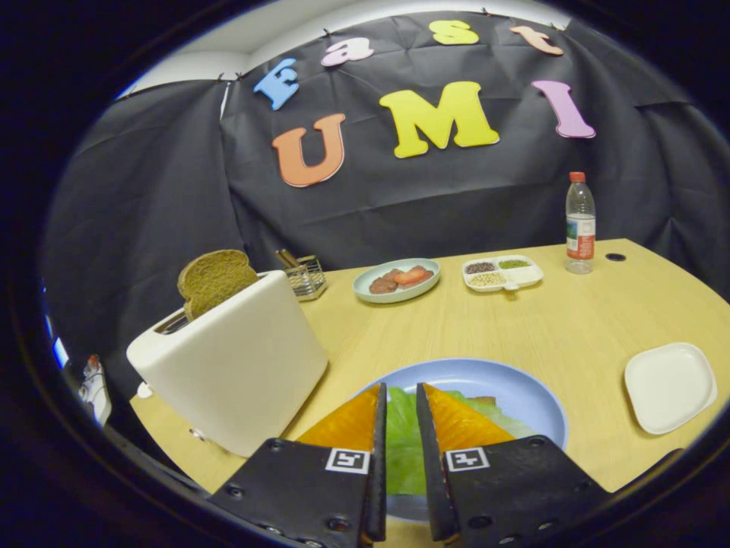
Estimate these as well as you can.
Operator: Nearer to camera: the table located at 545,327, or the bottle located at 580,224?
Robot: The table.
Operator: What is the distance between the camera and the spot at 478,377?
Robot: 20.8 centimetres.
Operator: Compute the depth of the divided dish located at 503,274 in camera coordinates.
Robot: 44.2 centimetres.
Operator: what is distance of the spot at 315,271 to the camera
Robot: 71.9 centimetres.
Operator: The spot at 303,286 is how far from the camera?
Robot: 63.1 centimetres.
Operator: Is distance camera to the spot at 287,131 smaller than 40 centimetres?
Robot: No.
